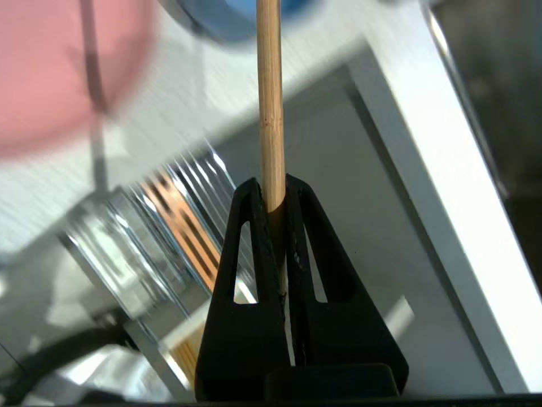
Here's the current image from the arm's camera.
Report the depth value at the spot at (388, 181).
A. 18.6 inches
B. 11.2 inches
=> A.
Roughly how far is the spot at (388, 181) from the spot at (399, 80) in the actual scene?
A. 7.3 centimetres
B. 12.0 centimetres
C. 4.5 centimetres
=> B.
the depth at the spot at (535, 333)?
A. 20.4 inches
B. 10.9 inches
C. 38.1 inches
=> A.
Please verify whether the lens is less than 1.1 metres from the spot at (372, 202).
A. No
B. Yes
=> B.
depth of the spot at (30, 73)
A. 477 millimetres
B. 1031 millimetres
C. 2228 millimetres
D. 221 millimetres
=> D.
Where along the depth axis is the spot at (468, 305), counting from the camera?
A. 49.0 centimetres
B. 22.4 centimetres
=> A.
